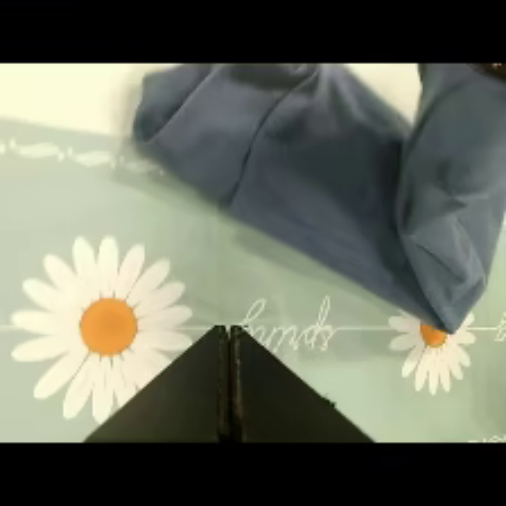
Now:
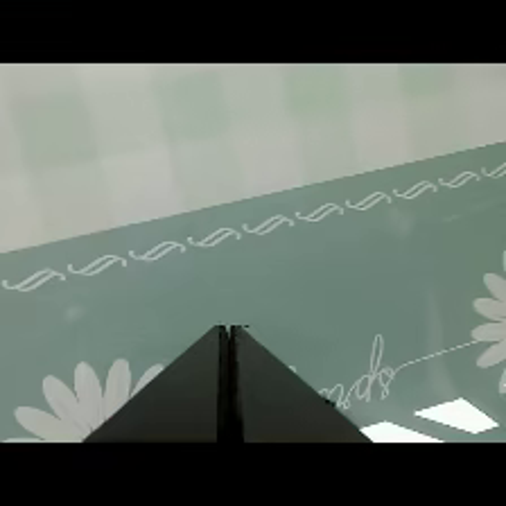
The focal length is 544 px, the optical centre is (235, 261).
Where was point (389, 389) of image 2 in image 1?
[328, 343]
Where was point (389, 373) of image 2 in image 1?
[330, 331]
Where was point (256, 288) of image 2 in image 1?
[248, 227]
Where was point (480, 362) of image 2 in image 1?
[392, 345]
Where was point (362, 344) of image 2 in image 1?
[314, 300]
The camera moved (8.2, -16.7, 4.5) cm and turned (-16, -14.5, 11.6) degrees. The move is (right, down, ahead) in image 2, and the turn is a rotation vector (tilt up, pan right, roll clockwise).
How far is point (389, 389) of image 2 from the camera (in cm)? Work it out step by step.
Match in image 1: (328, 343)
Lens distortion: small
Corrected for the turn = (328, 343) rotated by (16, 14.5, -11.6) degrees = (480, 154)
Parallax in y = 154 - 389 = -235 px
Pixels from centre = 154 - 261 = -107 px
Depth = (focal length × move down - pixels from centre × move ahead) / parallax = (544 × (-16.7) - (-107) × 4.5) / (-235) = (-9084.8 - (-481.5)) / (-235) = -8603.3 / (-235) = 36.6 cm
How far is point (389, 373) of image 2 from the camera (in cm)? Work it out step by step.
Match in image 1: (330, 331)
Lens distortion: small
Corrected for the turn = (330, 331) rotated by (16, 14.5, -11.6) degrees = (481, 140)
Parallax in y = 140 - 373 = -233 px
Pixels from centre = 140 - 261 = -121 px
Depth = (focal length × move down - pixels from centre × move ahead) / parallax = (544 × (-16.7) - (-121) × 4.5) / (-233) = (-9084.8 - (-544.5)) / (-233) = -8540.3 / (-233) = 36.7 cm
